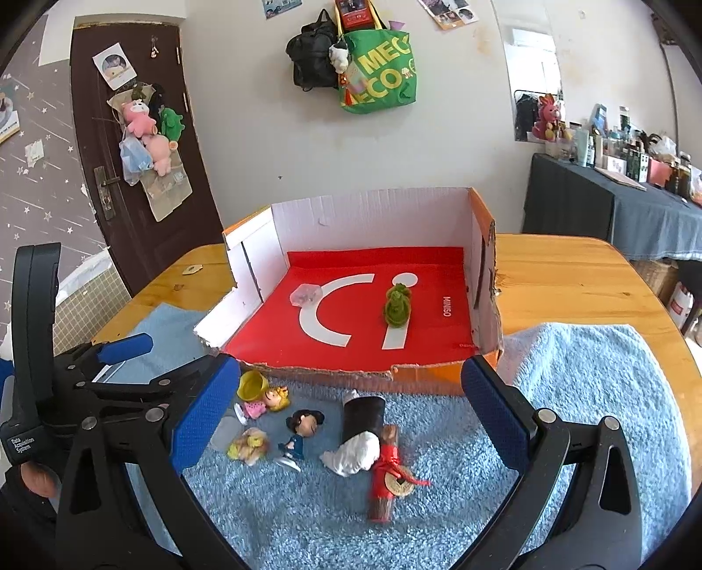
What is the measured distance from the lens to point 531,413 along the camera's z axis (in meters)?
0.062

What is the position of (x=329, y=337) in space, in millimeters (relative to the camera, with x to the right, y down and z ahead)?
(-20, 59, 272)

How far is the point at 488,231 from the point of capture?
0.190m

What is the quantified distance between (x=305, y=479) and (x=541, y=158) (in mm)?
1311

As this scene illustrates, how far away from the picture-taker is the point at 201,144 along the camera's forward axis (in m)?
1.364

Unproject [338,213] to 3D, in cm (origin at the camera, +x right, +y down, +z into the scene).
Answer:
(-1.5, -8.9, 36.0)

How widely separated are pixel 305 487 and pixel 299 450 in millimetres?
29

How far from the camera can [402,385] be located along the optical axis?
0.191m

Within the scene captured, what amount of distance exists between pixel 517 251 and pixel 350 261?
26.2 cm

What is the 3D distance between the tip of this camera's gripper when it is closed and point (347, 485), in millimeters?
104

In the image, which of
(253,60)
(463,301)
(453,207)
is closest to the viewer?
(463,301)

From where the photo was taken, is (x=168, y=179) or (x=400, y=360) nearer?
(x=400, y=360)

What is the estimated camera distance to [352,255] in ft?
1.247

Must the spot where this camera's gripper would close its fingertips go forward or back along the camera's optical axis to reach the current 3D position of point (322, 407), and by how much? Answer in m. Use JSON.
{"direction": "forward", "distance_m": 0.077}

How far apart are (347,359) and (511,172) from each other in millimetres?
1286

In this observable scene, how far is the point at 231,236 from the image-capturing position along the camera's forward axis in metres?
0.295

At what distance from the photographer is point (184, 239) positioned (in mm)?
1365

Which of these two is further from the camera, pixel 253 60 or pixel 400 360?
pixel 253 60

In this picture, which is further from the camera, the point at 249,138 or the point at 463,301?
the point at 249,138

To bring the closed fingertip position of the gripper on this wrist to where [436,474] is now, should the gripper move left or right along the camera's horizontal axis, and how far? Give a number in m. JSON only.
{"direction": "right", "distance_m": 0.057}

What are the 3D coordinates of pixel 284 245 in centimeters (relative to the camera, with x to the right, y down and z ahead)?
(-9.8, -5.1, 40.2)

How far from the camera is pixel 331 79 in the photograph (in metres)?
0.933

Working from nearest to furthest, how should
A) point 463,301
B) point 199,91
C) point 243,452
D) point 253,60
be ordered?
point 243,452 < point 463,301 < point 253,60 < point 199,91

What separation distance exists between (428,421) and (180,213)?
5.276 feet

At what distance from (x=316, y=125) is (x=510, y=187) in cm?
100.8

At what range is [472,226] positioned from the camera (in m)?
0.308

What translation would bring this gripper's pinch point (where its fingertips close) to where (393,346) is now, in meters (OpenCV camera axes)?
(0.040, 0.026, 0.117)
